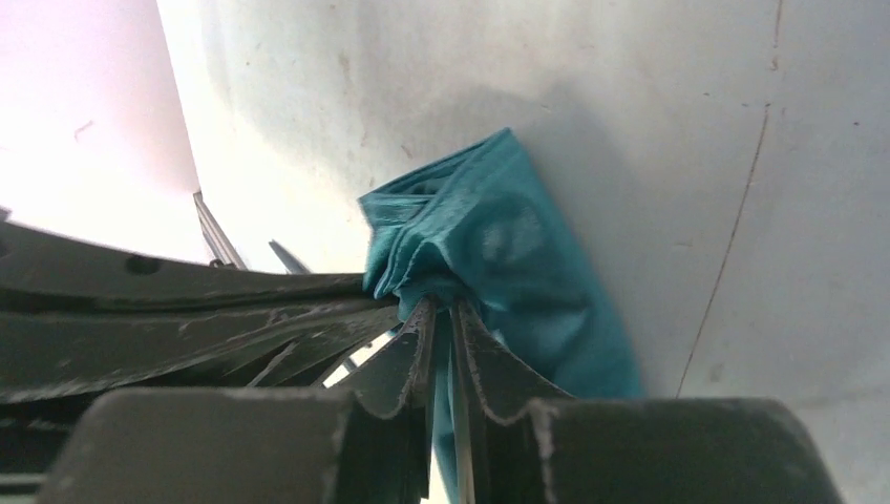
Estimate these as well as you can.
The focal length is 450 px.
(1) What's the lateral misalignment of the napkin at (504, 242) relative to the jaws?
Solution: My estimate is 17 mm to the right.
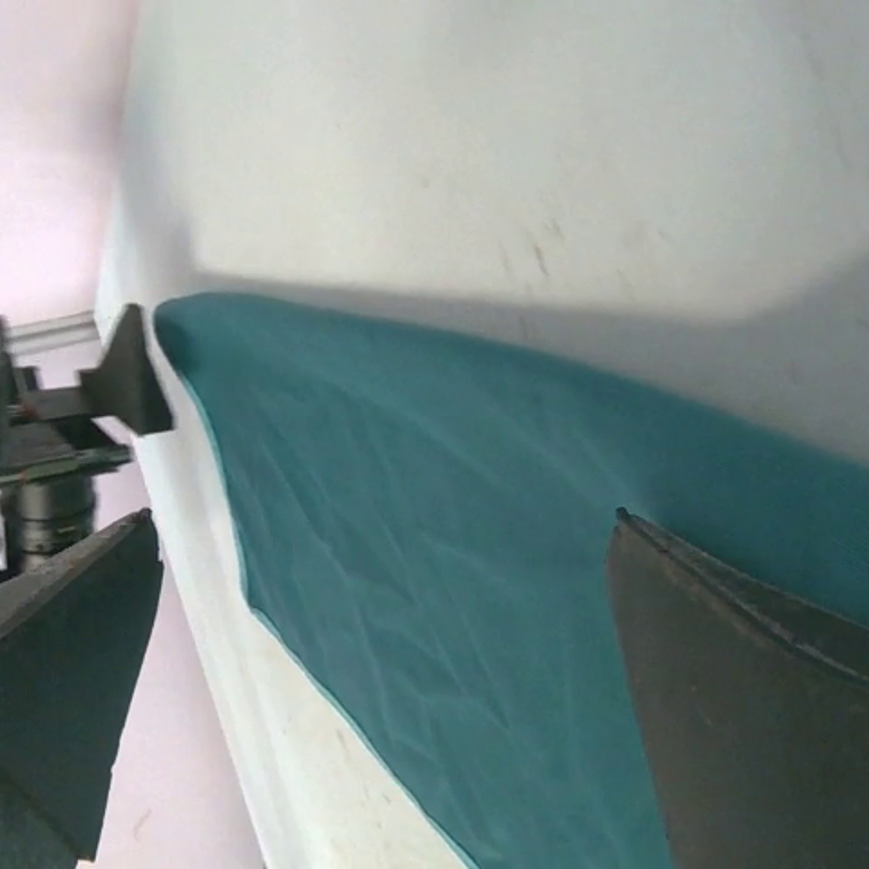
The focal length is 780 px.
(2) What's the lateral misalignment of the napkin at (467, 544) relative to the jaws?
Solution: My estimate is 27 mm to the right.
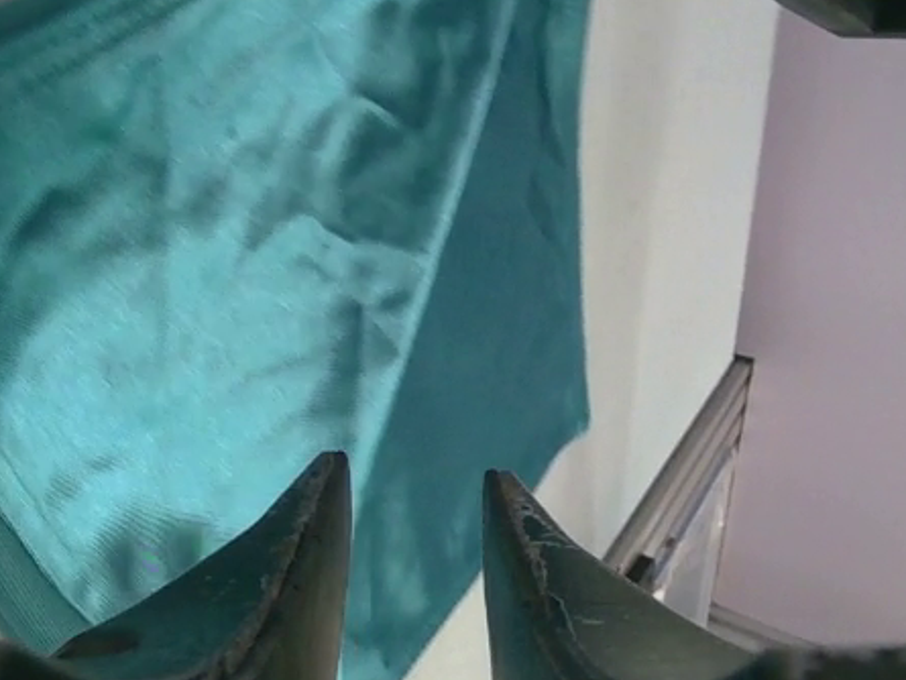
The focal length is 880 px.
(3) What's the lateral misalignment of the napkin at (167, 257) relative to the jaws?
Solution: My estimate is 48 mm to the left.
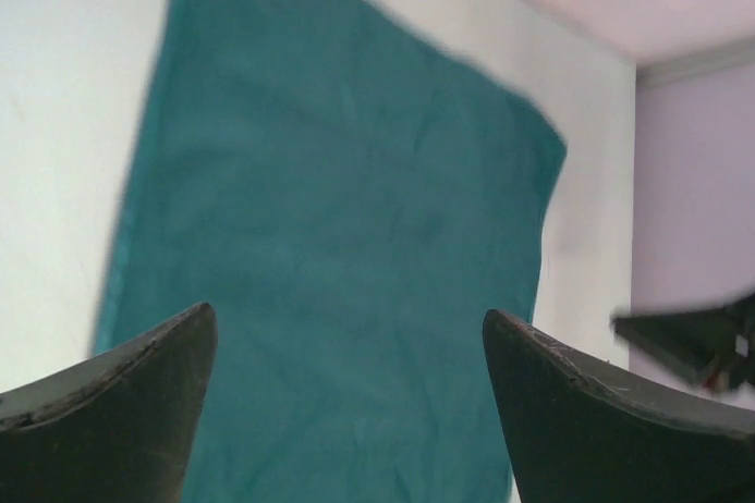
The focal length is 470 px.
(4) What's the lateral misalignment of the napkin at (323, 241) relative to the jaws?
Solution: My estimate is 20 mm to the left.
